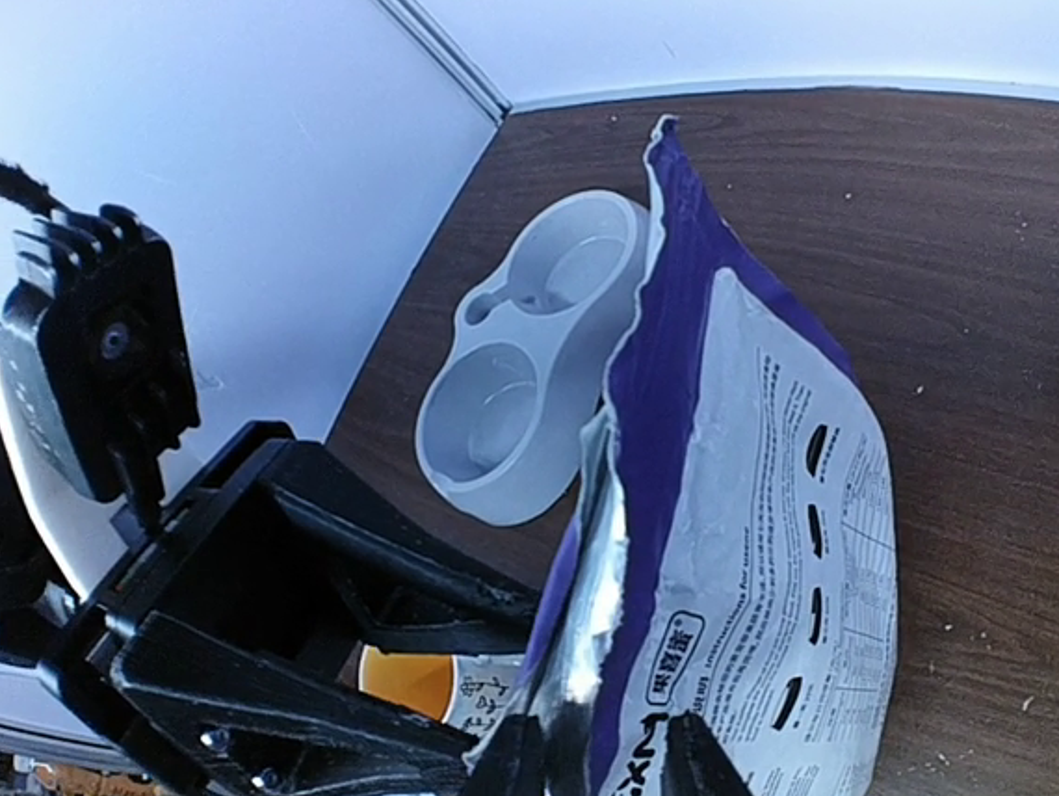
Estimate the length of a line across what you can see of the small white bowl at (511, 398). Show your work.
Physical size ≈ 29.3 cm
Opposite edges: (470, 513), (590, 193)
Size in pixels = √((590 - 470)² + (513 - 193)²) = 342 px
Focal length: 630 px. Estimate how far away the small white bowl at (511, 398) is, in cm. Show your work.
Distance = focal length · physical size / size in pixels = 630 · 29.3 / 342 = 54.0 cm
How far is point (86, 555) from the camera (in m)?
0.113
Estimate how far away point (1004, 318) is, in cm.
35.5
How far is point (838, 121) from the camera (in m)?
0.495
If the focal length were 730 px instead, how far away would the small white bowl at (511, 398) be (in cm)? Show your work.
Distance = focal length · physical size / size in pixels = 730 · 29.3 / 342 = 62.5 cm
